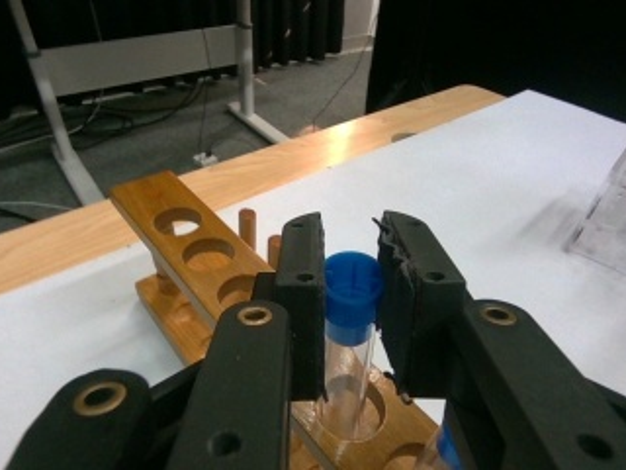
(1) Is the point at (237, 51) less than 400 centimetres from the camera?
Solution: Yes.
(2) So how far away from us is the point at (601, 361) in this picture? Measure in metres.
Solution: 0.26 metres.
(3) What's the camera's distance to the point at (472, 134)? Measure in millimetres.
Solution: 501 millimetres.
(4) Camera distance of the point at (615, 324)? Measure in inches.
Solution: 11 inches.
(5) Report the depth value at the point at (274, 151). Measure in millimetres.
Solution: 480 millimetres.
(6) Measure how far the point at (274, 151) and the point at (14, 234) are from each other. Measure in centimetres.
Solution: 26 centimetres.
